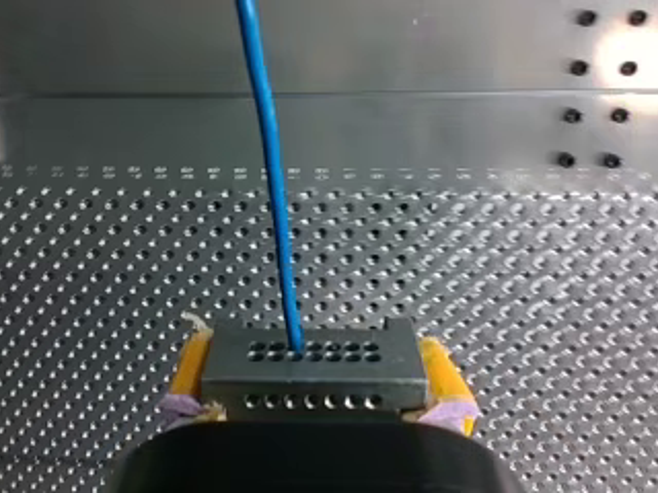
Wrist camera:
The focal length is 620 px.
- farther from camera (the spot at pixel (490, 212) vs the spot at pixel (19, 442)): spot at pixel (19, 442)
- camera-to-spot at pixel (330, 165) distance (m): 0.44
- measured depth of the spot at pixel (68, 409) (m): 0.53
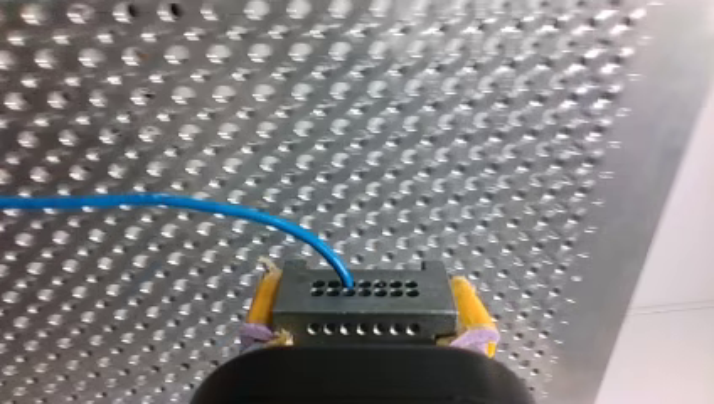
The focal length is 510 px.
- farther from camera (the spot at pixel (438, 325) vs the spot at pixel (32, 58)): spot at pixel (32, 58)
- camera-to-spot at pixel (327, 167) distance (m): 0.29
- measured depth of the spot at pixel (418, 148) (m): 0.29
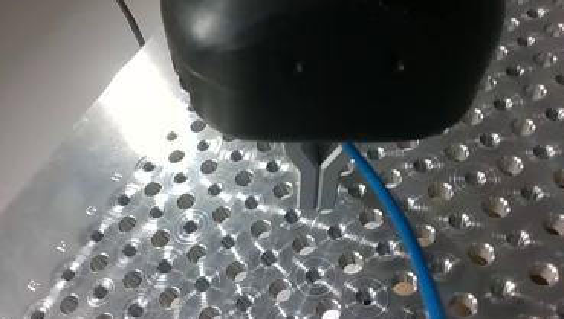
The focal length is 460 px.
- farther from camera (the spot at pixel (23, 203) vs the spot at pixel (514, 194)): spot at pixel (23, 203)
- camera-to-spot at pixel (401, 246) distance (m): 0.17
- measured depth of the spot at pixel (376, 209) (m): 0.18
